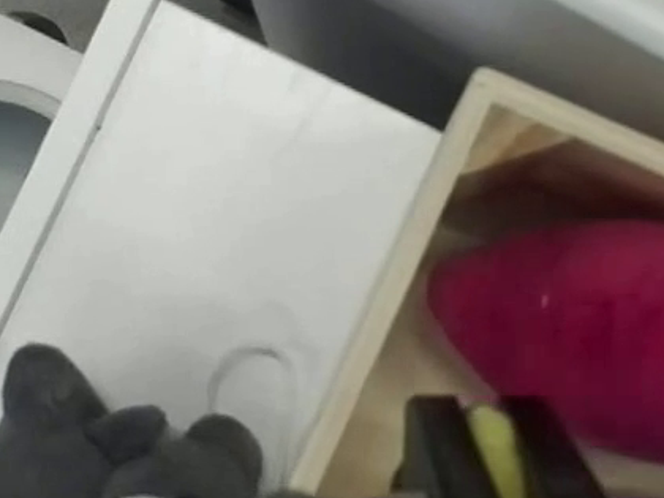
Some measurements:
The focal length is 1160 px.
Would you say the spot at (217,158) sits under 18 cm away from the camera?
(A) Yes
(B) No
(B)
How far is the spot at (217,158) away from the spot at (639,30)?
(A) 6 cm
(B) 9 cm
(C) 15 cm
(B)
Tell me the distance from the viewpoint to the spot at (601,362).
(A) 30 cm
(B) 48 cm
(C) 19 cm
(C)
